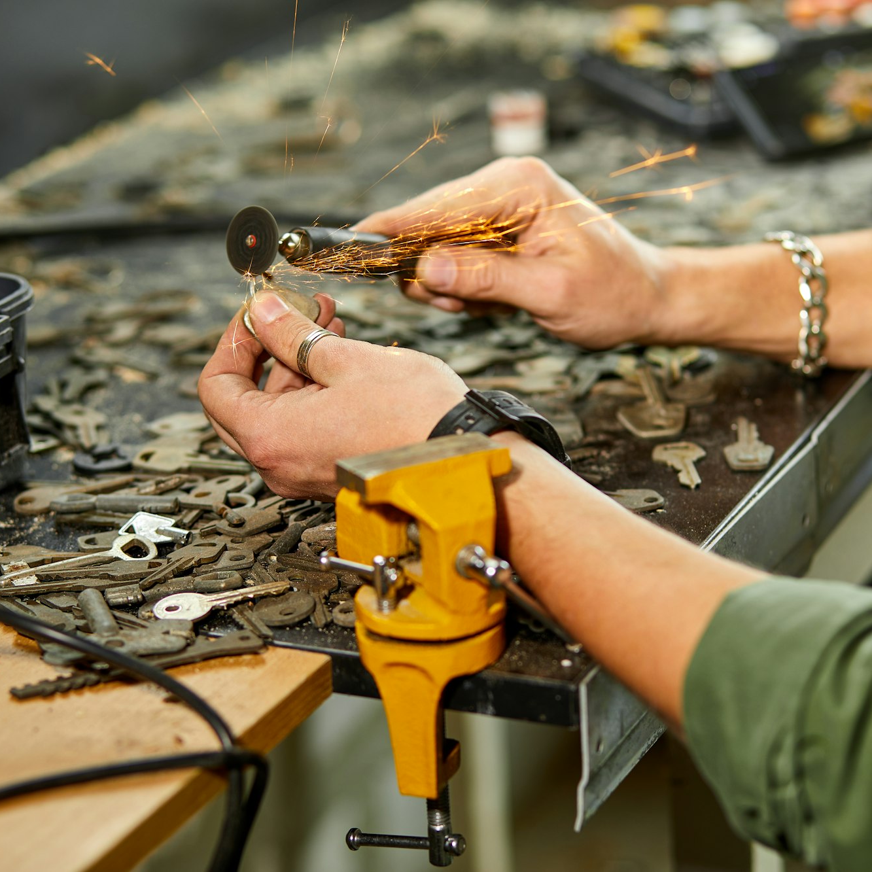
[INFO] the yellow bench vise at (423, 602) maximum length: 15.5 centimetres
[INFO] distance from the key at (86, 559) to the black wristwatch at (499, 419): 18.4 centimetres
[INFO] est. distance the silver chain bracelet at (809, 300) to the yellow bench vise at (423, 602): 34.2 centimetres
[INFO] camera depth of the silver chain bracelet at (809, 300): 91.7 centimetres
